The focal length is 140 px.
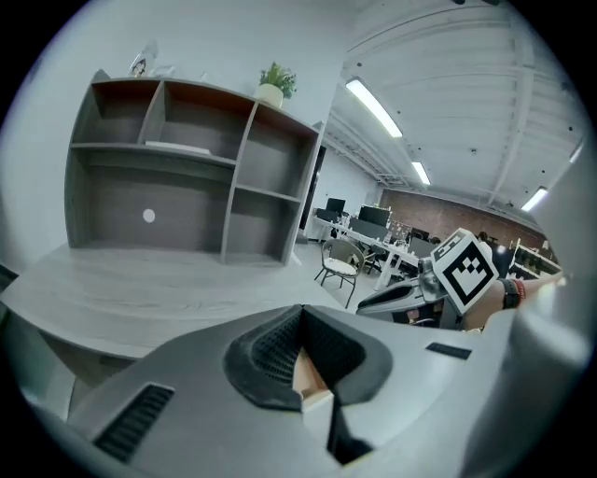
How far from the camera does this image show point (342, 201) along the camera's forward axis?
303.4 cm

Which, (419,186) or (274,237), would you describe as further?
(419,186)

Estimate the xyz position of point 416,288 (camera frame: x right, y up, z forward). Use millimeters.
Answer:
(166, -75, 163)

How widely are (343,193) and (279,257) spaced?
393.1cm

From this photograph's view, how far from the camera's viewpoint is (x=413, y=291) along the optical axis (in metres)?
0.158

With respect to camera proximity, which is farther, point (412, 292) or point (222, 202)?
point (222, 202)

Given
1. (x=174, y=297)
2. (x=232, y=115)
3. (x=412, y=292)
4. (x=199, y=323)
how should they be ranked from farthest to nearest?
(x=232, y=115)
(x=174, y=297)
(x=199, y=323)
(x=412, y=292)

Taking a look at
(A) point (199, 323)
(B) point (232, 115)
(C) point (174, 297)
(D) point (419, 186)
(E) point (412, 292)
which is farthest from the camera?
(D) point (419, 186)

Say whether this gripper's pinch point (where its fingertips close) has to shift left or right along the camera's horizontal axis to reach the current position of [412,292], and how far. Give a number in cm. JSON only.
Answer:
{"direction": "right", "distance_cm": 14.7}

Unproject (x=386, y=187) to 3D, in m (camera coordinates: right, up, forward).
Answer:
(3.129, 1.787, 4.530)

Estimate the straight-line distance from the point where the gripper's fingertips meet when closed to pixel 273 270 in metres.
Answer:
0.392

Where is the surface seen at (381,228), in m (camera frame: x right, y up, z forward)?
(1.314, 0.130, 2.125)

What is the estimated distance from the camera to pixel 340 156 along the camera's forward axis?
11.729ft

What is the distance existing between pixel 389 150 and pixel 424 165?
104.2cm

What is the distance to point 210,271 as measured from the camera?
36.6 cm

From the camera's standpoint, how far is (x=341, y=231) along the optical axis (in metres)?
2.938

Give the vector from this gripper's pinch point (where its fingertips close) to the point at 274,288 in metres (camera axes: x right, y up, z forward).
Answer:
(-0.081, -0.095, 0.268)

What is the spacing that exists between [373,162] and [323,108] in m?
3.912

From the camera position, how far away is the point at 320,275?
218.5cm

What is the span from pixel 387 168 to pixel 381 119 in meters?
2.436

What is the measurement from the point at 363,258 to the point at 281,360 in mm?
1772

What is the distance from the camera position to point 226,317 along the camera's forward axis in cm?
23.6

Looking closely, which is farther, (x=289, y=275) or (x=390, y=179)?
(x=390, y=179)

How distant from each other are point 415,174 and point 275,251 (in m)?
4.545

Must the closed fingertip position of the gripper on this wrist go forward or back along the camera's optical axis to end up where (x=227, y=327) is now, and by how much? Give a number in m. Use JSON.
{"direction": "back", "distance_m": 0.040}

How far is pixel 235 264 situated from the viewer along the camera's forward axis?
44.5cm

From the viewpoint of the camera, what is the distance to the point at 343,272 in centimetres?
145.8
